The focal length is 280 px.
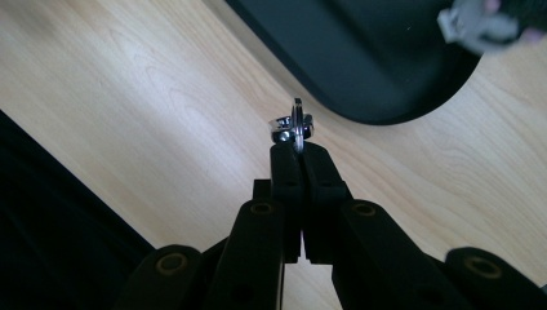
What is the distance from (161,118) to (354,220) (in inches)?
9.69

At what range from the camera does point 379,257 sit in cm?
5.5

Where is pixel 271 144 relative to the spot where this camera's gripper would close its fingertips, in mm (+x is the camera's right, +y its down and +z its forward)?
(-10, -17, 159)

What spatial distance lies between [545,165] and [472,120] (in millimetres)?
82

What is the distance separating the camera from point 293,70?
0.834 feet

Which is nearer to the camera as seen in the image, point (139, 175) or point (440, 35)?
point (440, 35)

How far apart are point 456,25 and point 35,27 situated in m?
0.354

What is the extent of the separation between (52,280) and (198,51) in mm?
326

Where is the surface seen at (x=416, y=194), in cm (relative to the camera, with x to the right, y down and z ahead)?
(14.0, 3.9, 27.2)

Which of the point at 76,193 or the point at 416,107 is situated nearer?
the point at 416,107

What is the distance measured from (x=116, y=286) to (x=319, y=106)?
0.312 meters

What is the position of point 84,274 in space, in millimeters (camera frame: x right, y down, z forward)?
(-223, 142, 330)

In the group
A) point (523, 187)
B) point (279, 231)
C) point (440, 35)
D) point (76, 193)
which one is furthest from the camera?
point (76, 193)

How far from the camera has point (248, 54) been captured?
0.836ft

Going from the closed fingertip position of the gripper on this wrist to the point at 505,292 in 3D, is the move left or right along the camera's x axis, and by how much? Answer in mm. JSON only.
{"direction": "right", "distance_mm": 33}

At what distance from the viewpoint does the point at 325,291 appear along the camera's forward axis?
0.988ft

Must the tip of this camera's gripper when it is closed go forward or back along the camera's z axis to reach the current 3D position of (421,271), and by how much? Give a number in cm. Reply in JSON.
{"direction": "back", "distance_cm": 6.1}

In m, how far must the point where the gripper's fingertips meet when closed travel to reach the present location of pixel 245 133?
0.164

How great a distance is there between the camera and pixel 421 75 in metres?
0.247

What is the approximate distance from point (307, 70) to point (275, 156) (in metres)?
0.173

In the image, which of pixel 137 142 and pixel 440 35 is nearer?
pixel 440 35

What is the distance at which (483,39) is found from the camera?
0.173 metres

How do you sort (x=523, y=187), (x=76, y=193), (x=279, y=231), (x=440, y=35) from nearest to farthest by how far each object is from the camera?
(x=279, y=231) < (x=440, y=35) < (x=523, y=187) < (x=76, y=193)

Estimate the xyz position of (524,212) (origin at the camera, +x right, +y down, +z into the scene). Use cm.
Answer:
(24.4, 5.6, 27.0)

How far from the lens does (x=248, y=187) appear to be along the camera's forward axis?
28.1 centimetres

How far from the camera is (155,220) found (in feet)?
0.970

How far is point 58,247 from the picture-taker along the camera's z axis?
0.326 meters
